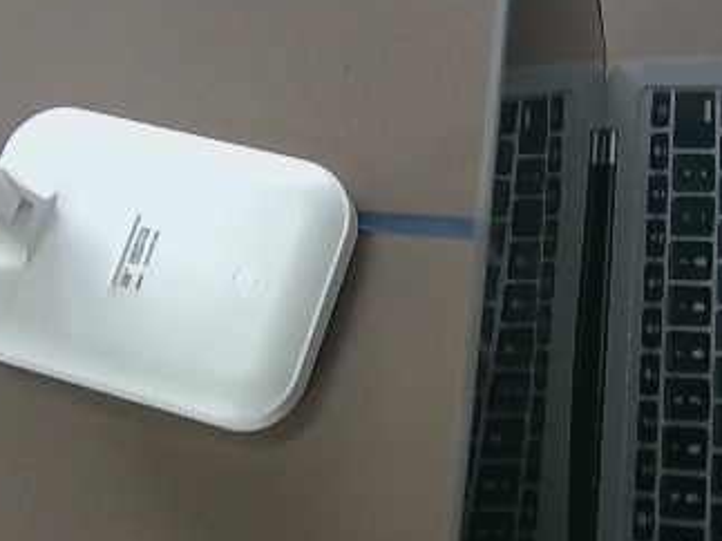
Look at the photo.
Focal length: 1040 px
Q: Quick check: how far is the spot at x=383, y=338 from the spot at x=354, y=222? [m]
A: 0.053 m
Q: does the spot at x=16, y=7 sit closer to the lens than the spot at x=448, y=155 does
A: no
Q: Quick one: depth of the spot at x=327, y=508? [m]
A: 0.420 m
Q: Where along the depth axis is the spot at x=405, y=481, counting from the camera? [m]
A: 0.417 m
